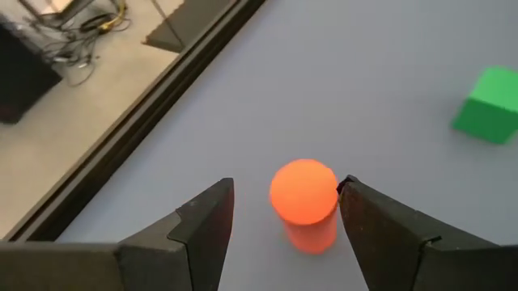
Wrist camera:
Operator: To aim at the small green cube at <486, 120>, where should the TCP go, across and up or down?
Robot: 12.6 cm to the right, 1.8 cm up.
Operator: 14 cm forward along the gripper axis — would that still leave it short of the small green cube at <486, 120>?
Robot: No.
